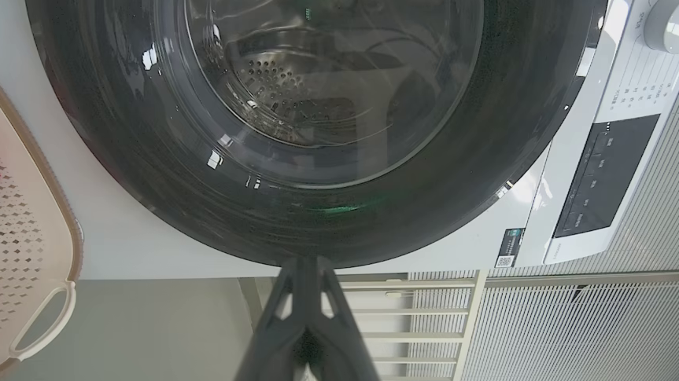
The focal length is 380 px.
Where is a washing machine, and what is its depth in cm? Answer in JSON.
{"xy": [373, 98], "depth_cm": 41.7}
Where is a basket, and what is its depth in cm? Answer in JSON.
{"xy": [20, 261], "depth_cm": 50.0}
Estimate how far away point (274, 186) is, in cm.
44.8
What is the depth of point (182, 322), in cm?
116.7
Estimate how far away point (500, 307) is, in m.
1.949
